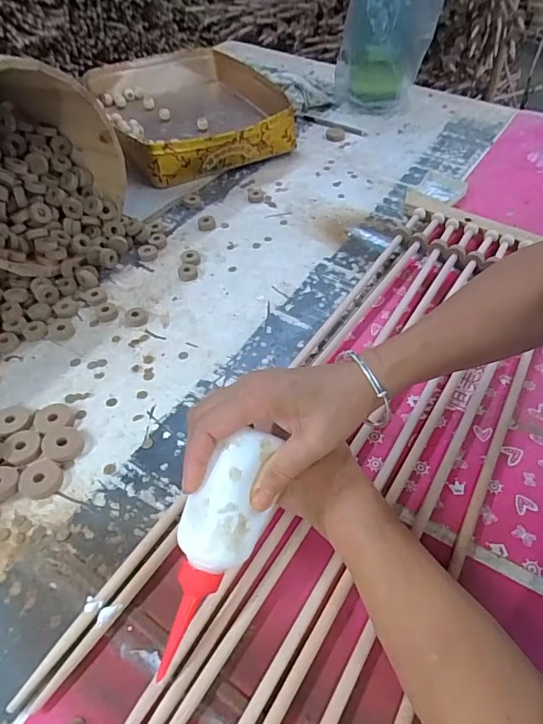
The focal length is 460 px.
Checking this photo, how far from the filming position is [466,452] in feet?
1.401

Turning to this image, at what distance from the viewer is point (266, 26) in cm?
148.1

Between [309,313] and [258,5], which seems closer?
[309,313]

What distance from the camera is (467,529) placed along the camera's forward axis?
1.230ft

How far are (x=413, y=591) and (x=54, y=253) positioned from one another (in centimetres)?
59.2

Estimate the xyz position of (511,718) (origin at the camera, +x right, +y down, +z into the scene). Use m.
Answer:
(0.134, 0.200, 0.228)

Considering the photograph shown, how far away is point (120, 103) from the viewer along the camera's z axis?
0.976 m

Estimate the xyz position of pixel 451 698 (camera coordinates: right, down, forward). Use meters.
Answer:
(0.105, 0.197, 0.243)

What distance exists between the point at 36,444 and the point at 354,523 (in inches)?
12.68

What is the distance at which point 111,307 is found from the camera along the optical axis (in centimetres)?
59.8

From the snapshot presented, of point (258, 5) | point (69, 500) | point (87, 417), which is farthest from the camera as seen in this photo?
point (258, 5)

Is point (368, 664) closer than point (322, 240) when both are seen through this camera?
Yes

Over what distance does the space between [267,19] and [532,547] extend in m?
1.641

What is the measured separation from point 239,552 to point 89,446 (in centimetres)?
22.7

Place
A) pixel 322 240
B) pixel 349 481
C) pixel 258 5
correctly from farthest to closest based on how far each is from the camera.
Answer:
pixel 258 5, pixel 322 240, pixel 349 481

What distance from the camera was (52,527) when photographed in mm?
418

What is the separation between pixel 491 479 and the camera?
1.328 feet

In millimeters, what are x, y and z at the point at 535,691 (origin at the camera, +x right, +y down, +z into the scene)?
(158, 198, 243)

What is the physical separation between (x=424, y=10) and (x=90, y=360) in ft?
2.486

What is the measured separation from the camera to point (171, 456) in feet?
1.494

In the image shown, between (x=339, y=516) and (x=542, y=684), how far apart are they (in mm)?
165

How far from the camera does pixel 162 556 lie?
38.4 centimetres

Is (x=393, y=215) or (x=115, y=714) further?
(x=393, y=215)
